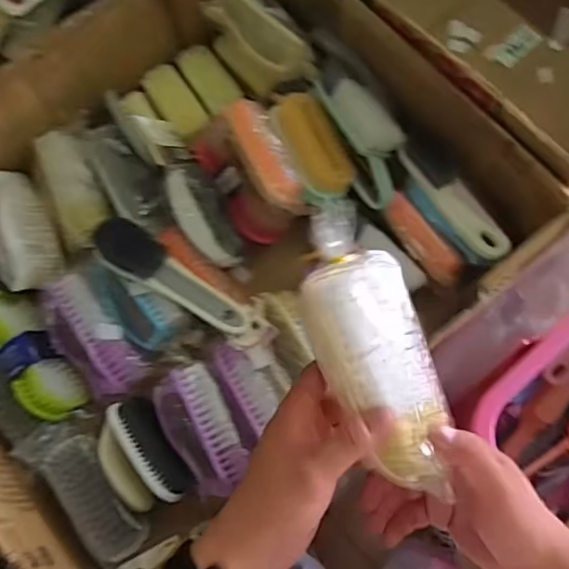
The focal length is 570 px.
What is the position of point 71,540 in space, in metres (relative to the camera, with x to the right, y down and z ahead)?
(-0.203, 0.248, 0.560)

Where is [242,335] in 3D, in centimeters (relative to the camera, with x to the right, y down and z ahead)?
(-4.0, 5.2, 58.3)

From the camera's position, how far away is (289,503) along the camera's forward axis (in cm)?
31.1

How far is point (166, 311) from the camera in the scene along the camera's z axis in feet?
1.99

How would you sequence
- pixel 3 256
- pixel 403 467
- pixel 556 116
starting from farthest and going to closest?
pixel 556 116 → pixel 3 256 → pixel 403 467

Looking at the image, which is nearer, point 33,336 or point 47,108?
point 33,336

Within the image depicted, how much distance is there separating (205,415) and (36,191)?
13.44 inches

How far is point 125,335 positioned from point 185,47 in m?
0.36

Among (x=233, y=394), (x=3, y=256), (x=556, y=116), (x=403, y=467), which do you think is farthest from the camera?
(x=556, y=116)

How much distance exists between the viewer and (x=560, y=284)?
113.3 centimetres

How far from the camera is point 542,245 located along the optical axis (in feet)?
1.69

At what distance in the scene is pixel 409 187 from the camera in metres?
0.63

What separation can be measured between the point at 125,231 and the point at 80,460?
23.5cm

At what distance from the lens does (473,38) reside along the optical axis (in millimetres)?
743

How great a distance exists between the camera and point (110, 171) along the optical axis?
0.70 m

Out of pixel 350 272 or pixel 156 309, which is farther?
pixel 156 309

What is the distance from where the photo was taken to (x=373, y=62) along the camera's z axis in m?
0.64

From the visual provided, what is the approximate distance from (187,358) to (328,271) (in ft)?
1.06

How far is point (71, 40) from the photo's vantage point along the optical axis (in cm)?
64.1

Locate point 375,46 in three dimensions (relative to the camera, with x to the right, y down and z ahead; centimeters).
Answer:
(10.0, -25.2, 62.3)

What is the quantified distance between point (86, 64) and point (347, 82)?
28.8 centimetres

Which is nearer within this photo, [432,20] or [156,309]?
[156,309]
